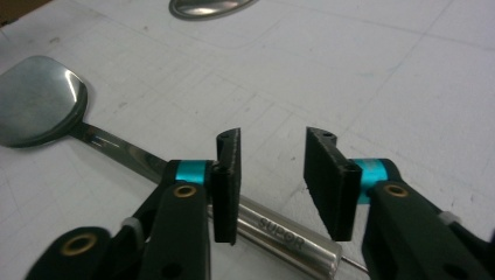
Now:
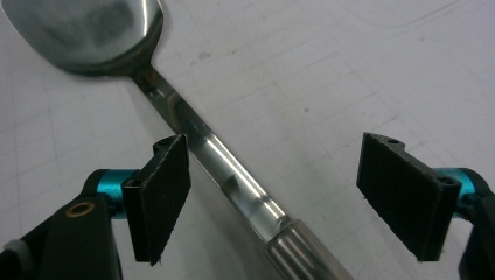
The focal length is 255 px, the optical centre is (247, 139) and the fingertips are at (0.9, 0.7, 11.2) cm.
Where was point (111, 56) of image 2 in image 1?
[51, 127]
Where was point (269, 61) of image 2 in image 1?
[167, 92]
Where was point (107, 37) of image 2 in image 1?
[46, 115]
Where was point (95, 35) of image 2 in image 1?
[35, 116]
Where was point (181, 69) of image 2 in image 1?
[107, 118]
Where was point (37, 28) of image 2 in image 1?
out of view
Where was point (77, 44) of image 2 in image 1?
[23, 127]
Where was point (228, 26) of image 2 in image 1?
[136, 81]
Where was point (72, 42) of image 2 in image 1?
[19, 127]
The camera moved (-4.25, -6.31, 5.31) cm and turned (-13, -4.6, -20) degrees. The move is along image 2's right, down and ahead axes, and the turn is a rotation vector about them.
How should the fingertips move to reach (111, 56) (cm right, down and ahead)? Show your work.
In image 1: (51, 127)
Lens distortion: small
Without the rotation = (51, 127) rotated by (13, 4.6, 20) degrees = (96, 6)
Parallax in y = 6 − 56 = -50 px
Pixels from centre = 6 − 139 = -133 px
Depth = (focal length × move down − pixels from centre × move ahead) ÷ parallax = (255 × (-6.31) − (-133) × 5.31) ÷ (-50) = (-1609.05 − (-706.23)) ÷ (-50) = -902.82 ÷ (-50) = 18.1 cm
Right of the camera = (x − centre x) × depth ÷ focal length = (111 − 247) × 18.1 ÷ 255 = -9.7 cm
Down from the camera = (y − centre y) × depth ÷ focal length = (56 − 139) × 18.1 ÷ 255 = -5.9 cm
Offset = (right, down, depth) − fingertips = (-9.7, -5.9, 18.1) − (0.9, 0.7, 11.2) = (-10.6, -6.6, 6.9) cm
Between the fingers? no
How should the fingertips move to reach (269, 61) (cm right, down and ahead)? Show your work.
In image 1: (167, 92)
Lens distortion: small
Without the rotation = (167, 92) rotated by (13, 4.6, 20) degrees = (215, 8)
Parallax in x = 215 − 269 = -54 px
Pixels from centre = 215 − 247 = -32 px
Depth = (focal length × move right − pixels from centre × move ahead) ÷ parallax = (255 × (-4.25) − (-32) × 5.31) ÷ (-54) = (-1083.75 − (-169.92)) ÷ (-54) = -913.83 ÷ (-54) = 16.9 cm
Right of the camera = (x − centre x) × depth ÷ focal length = (269 − 247) × 16.9 ÷ 255 = 1.5 cm
Down from the camera = (y − centre y) × depth ÷ focal length = (61 − 139) × 16.9 ÷ 255 = -5.2 cm
Offset = (right, down, depth) − fingertips = (1.5, -5.2, 16.9) − (0.9, 0.7, 11.2) = (0.6, -5.9, 5.7) cm
Between the fingers? no
